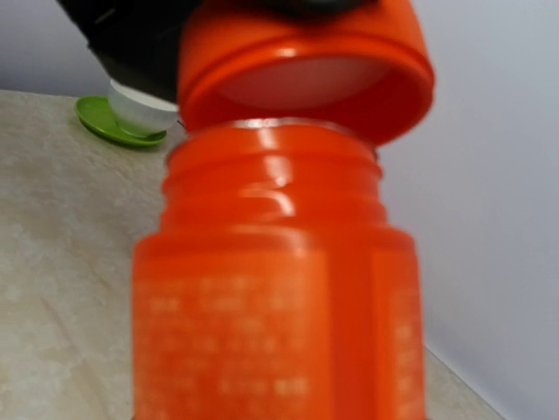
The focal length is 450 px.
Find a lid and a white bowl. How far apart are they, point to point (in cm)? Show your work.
Lid: at (354, 70), depth: about 8.3 cm
White bowl: at (142, 115), depth: about 62.1 cm
Difference in the image plane: about 23.3 cm
Depth difference = 62.1 - 8.3 = 53.8 cm
Straight-line distance = sqrt(difference in the image plane^2 + depth difference^2) = sqrt(23.3^2 + 53.8^2) = 58.6 cm
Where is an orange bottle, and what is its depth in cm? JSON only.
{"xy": [276, 297], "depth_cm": 5.6}
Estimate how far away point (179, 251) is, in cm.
6.3
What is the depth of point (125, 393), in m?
0.30
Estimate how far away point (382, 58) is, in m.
0.07
